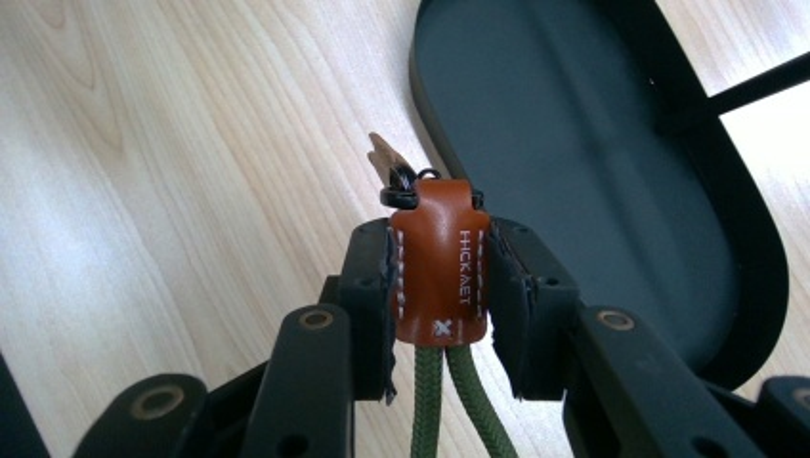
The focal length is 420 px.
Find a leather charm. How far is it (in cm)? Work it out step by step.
Location: (440, 231)
Edge pixels: (439, 180), (439, 346)
Size in the image = 346 - 180 = 166 px
Real size ≈ 3.4 cm
Distance from the camera = focal length · real size / size in the image = 420 · 3.4 / 166 = 8.6 cm
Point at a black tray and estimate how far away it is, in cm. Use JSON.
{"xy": [554, 83], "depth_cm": 26.6}
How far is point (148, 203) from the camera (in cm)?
23.5
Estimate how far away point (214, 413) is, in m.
0.060
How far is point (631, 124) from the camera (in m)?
0.269
